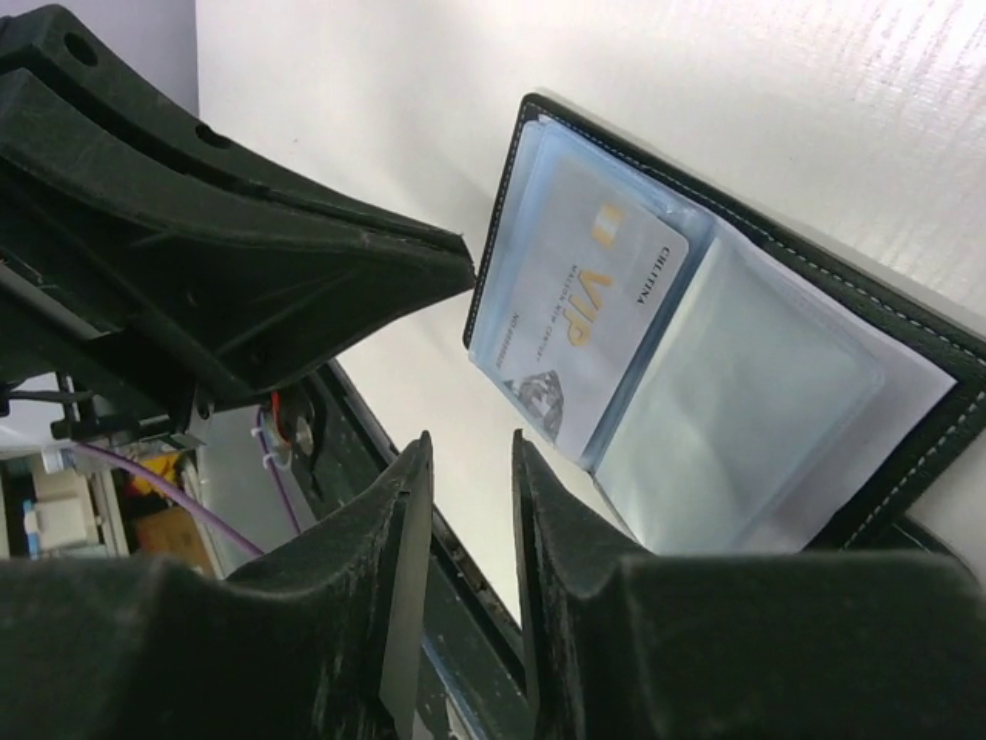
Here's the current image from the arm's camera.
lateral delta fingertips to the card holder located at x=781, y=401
Maybe 0.072 m to the right.

